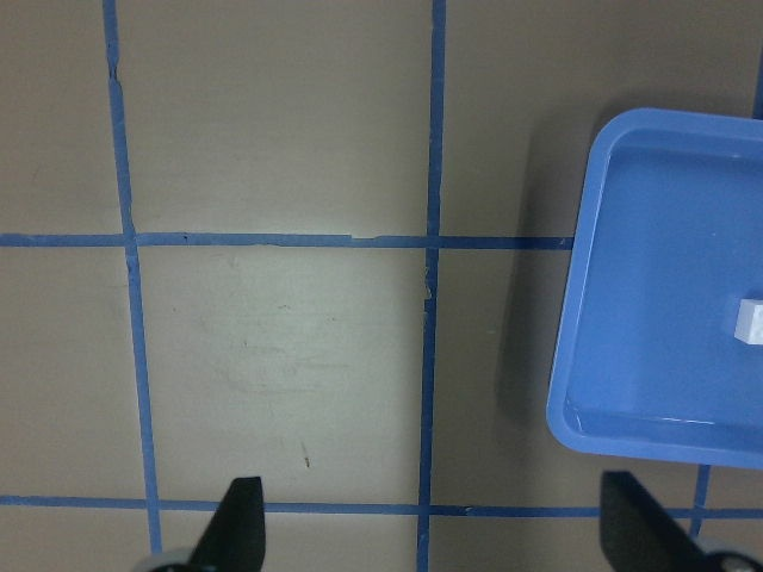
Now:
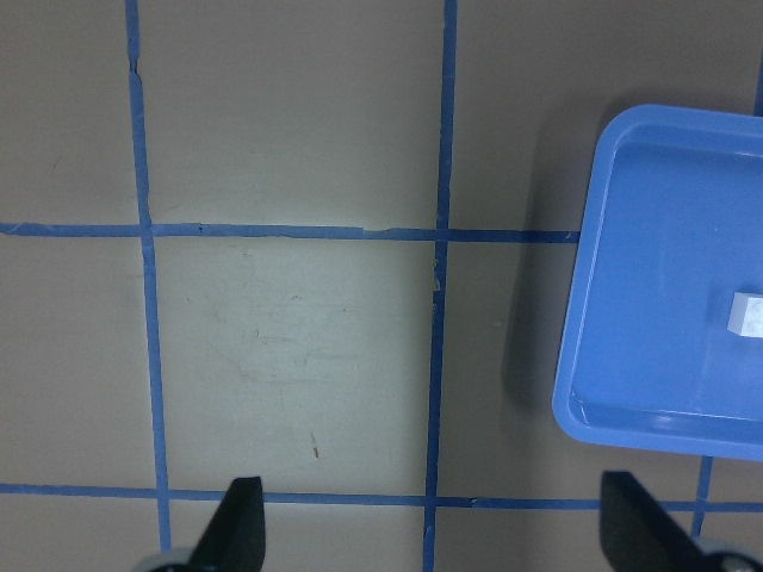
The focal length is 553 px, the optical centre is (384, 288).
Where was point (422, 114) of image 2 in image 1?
[411, 119]
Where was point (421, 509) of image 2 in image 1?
[414, 518]
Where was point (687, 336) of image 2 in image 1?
[684, 343]
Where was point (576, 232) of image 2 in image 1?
[570, 239]
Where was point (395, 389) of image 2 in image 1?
[386, 398]
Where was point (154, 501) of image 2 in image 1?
[144, 511]
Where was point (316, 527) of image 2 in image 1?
[308, 537]
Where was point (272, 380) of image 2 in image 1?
[261, 390]
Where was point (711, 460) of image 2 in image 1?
[708, 468]
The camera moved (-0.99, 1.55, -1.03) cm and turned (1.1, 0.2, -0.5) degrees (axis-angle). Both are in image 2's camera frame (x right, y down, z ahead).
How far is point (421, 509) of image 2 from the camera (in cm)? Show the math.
Same point in image 1: (414, 518)
Lens distortion: small
With the camera's turn undone = (414, 518) rotated by (-1.1, -0.2, 0.5) degrees = (410, 531)
Disparity in y = 531 - 509 = 22 px
Pixels from centre = 531 - 288 = 243 px
Depth = (focal length * move down - pixels from centre * move ahead) / disparity = (553 * 1.55 - 243 * (-1.03)) / 22 = (857.15 - (-250.29)) / 22 = 1107.44 / 22 = 50.3 cm
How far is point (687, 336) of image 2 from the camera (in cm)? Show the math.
Same point in image 1: (684, 343)
Lens distortion: small
With the camera's turn undone = (684, 343) rotated by (-1.1, -0.2, 0.5) degrees = (682, 356)
Disparity in y = 356 - 336 = 20 px
Pixels from centre = 356 - 288 = 68 px
Depth = (focal length * move down - pixels from centre * move ahead) / disparity = (553 * 1.55 - 68 * (-1.03)) / 20 = (857.15 - (-70.04)) / 20 = 927.19 / 20 = 46.4 cm
